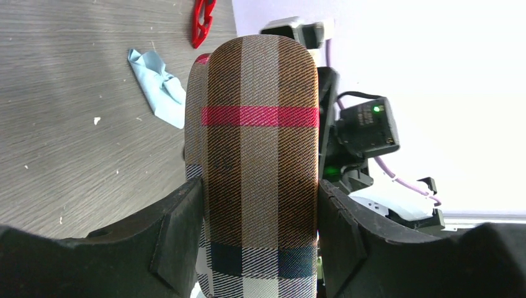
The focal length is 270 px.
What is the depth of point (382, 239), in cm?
6.4
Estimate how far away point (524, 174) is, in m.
0.680
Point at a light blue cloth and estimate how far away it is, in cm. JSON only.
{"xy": [163, 90], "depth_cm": 39.2}
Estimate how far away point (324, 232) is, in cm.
12.1
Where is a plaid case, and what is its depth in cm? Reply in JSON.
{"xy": [250, 130], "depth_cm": 12.7}
